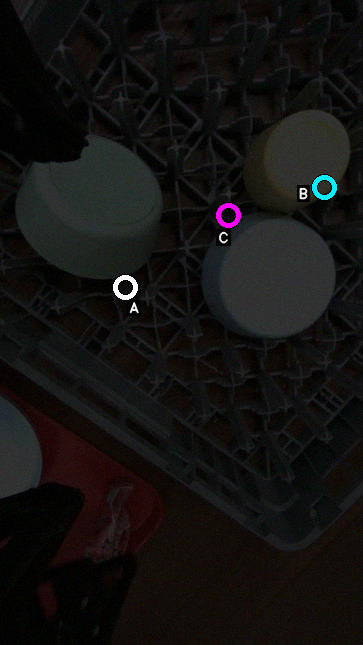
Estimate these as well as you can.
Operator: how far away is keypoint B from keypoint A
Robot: About 211 mm apart.
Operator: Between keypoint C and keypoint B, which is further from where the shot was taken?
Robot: Keypoint C, by depth.
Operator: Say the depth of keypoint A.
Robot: Approximately 352 mm.
